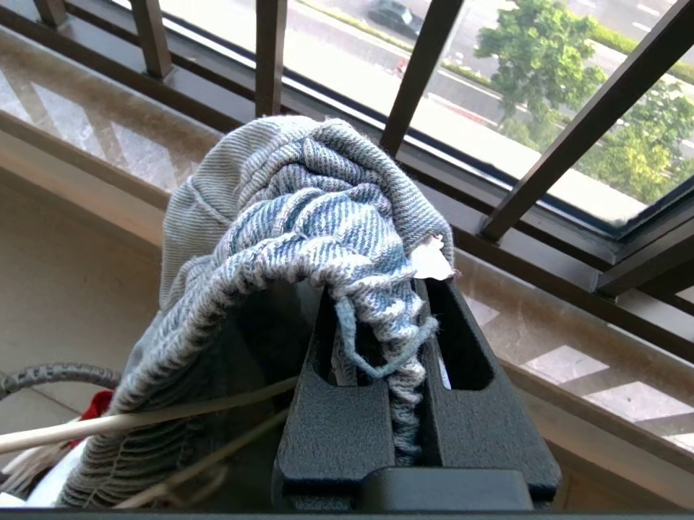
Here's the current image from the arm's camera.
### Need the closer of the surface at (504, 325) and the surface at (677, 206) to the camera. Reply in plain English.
Looks like the surface at (677, 206).

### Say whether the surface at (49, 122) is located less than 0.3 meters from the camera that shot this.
no

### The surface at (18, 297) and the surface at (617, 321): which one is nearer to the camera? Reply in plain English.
the surface at (617, 321)

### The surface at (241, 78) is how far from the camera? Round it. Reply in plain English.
Roughly 0.50 meters.

